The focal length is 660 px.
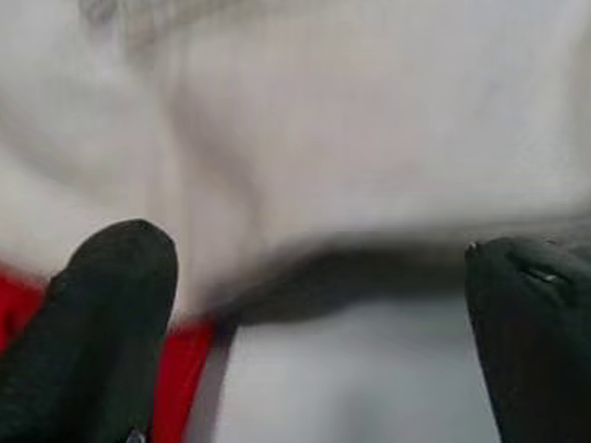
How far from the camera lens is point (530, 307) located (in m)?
0.08

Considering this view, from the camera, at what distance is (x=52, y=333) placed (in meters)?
0.07

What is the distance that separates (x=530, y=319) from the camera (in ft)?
0.26

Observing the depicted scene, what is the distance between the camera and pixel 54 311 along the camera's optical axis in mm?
70

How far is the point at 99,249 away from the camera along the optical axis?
8.6cm

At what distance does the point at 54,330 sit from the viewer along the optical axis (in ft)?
0.22

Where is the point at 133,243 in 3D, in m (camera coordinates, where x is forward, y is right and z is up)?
(0.090, -0.022, -0.003)

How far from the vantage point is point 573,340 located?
0.07 m

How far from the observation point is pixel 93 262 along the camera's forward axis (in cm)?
8.2

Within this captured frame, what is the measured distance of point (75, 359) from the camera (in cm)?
6.3
